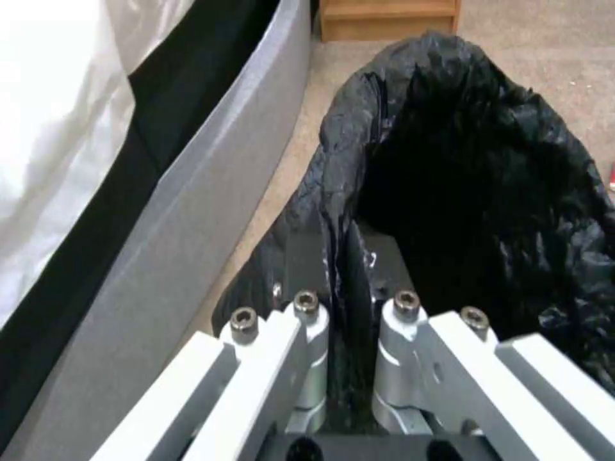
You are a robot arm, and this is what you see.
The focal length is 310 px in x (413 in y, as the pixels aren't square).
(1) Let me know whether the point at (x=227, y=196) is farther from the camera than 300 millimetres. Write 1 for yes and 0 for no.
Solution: 1
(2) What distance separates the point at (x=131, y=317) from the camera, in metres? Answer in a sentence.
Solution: In this image, the depth of the point at (x=131, y=317) is roughly 0.435 metres.
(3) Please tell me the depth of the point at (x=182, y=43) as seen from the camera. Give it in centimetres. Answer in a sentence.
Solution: In camera coordinates, the point at (x=182, y=43) has a depth of 46.3 centimetres.
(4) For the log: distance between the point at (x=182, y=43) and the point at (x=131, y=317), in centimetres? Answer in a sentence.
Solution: Measured in 3D, the distance from the point at (x=182, y=43) to the point at (x=131, y=317) is 30.7 centimetres.
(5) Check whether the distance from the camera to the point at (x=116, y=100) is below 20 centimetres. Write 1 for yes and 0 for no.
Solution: 0
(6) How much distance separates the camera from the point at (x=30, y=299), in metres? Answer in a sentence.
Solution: In this image, the depth of the point at (x=30, y=299) is roughly 0.304 metres.
